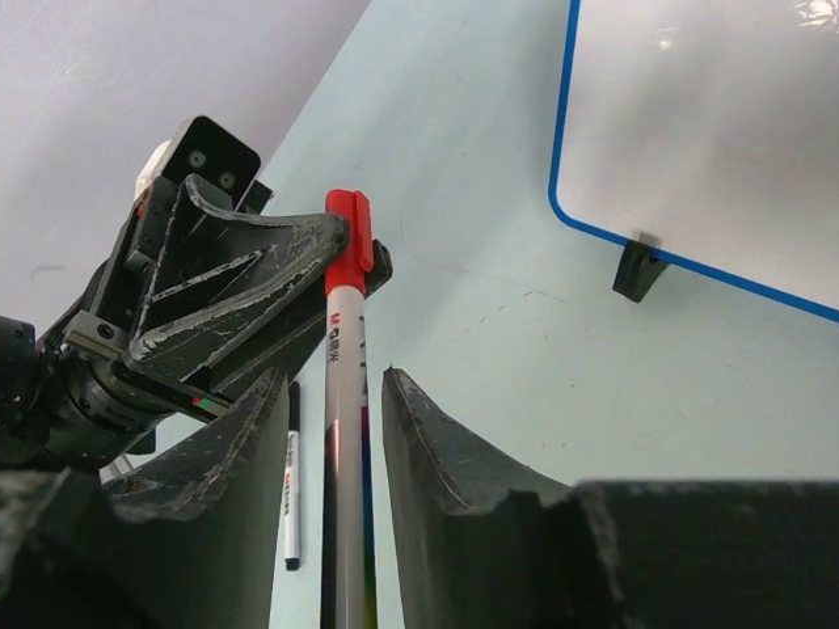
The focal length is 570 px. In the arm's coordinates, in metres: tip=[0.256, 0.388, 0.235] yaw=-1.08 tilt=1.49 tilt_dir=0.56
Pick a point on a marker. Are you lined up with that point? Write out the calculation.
Marker: at (346, 514)
Spot straight below the gripper: (594, 529)
Offset right in the picture ≈ 0.015 m, after correcting for the viewing angle (in raw pixels, the point is left of the landing spot)
Offset up in the picture ≈ -0.039 m, after correcting for the viewing angle (in raw pixels, the point is above the landing spot)
Picture right, in the arm's axes = (cos(yaw), sin(yaw)) = (cos(-1.08), sin(-1.08)) = (0.471, -0.882)
Picture up, in the arm's axes = (-sin(yaw), cos(yaw)) = (0.882, 0.471)
Move = offset right · picture right + offset up · picture up = 0.015 · (0.471, -0.882) + (-0.039) · (0.882, 0.471) = (-0.027, -0.032) m
New position = tip + move = (0.256, 0.388) + (-0.027, -0.032) = (0.229, 0.356) m
Length of the move = √((-0.027)² + (-0.032)²) = 0.042 m
Lined up (within 0.02 m)? 0.042 ≥ 0.02, so no
